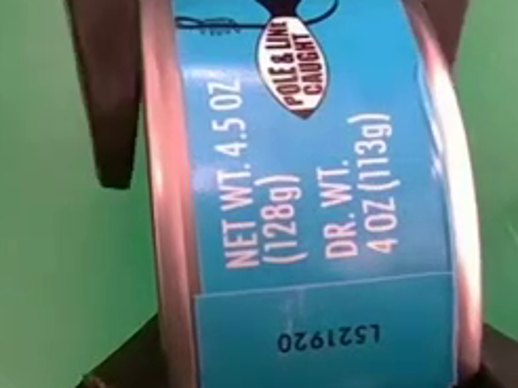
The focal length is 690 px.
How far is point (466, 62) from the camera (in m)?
0.356
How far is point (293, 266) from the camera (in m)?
0.067
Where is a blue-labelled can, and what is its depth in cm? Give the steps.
Location: (310, 171)
Edges: (157, 251), (476, 228)
Size in the image = sqrt((476 - 157)**2 + (251 - 228)**2) = 320 px
Real size ~ 3.3 cm
Depth = focal length * real size / size in the image = 690 * 3.3 / 320 = 7.1 cm
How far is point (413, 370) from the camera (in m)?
0.072
